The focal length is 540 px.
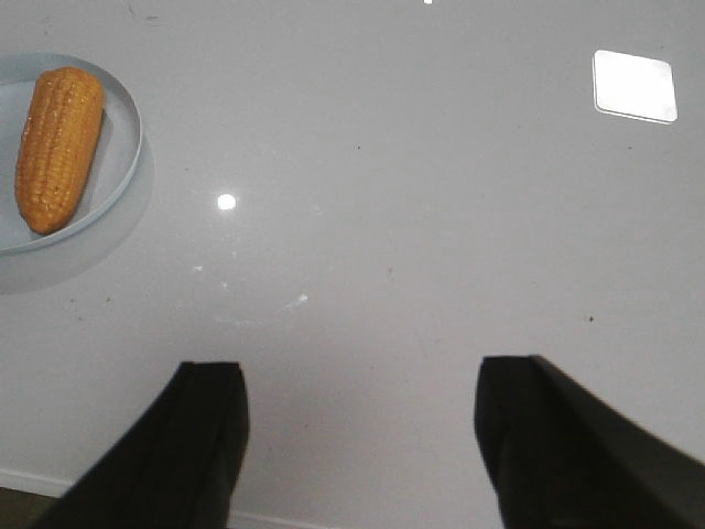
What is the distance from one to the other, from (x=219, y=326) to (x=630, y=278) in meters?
0.308

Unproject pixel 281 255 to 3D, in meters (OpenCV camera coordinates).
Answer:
(-0.050, 0.002, 0.402)

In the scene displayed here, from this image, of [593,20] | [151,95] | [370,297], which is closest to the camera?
[370,297]

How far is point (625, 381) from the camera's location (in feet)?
1.242

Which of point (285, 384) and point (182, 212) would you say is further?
point (182, 212)

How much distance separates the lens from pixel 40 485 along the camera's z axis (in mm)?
321

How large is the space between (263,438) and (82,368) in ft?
0.415

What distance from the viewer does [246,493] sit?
32.7 cm

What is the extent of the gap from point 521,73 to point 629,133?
0.360ft

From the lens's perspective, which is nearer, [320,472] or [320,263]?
[320,472]

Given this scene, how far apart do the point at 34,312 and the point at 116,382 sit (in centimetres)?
7.8

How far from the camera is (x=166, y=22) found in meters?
0.501

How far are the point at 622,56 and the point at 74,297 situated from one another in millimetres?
527

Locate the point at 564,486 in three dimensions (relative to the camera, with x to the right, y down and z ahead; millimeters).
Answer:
(32, 35, 81)

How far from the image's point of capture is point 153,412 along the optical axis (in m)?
0.091

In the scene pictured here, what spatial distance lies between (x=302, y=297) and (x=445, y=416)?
0.415 feet

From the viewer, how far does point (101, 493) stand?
0.074 meters

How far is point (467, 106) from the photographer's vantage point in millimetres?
484

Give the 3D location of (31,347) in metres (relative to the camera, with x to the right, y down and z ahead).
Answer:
(-0.207, 0.063, 0.357)

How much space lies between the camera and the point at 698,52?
0.543m

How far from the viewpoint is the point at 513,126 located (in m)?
0.478

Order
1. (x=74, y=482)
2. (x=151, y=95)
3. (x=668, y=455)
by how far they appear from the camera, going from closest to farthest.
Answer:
(x=668, y=455) → (x=74, y=482) → (x=151, y=95)

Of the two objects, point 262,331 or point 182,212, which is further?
point 182,212
